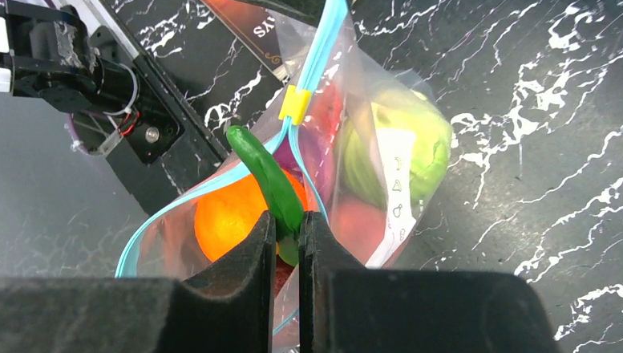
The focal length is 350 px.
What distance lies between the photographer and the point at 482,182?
0.327 m

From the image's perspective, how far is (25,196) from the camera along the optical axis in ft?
1.626

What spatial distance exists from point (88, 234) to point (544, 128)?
0.542 metres

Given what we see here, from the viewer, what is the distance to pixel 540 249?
310 millimetres

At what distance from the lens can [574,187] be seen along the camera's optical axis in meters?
0.306

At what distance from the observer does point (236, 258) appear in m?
0.092

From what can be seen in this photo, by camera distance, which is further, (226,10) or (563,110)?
(226,10)

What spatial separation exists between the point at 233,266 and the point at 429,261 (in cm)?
28.9

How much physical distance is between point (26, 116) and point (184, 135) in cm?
27.4

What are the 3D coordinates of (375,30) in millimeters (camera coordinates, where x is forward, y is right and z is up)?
(363, 67, 153)

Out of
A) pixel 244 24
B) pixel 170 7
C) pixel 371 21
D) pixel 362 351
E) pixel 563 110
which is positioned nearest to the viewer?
pixel 362 351

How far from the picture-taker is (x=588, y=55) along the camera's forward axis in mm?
308

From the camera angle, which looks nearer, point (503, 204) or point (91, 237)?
point (503, 204)

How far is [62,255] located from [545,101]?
1.975 feet

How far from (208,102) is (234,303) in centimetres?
39.7

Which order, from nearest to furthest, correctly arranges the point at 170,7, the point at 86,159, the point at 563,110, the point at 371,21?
the point at 563,110 → the point at 371,21 → the point at 170,7 → the point at 86,159

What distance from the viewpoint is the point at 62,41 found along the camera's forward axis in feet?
1.065

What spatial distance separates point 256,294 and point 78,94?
1.213 ft

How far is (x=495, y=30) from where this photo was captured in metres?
0.331

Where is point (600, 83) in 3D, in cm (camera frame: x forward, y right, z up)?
(30.4, 25.5, 8.2)

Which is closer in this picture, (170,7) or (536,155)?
(536,155)

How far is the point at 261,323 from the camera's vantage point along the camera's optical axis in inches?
2.92

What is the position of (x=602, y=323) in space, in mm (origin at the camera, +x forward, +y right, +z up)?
(294, 249, -126)
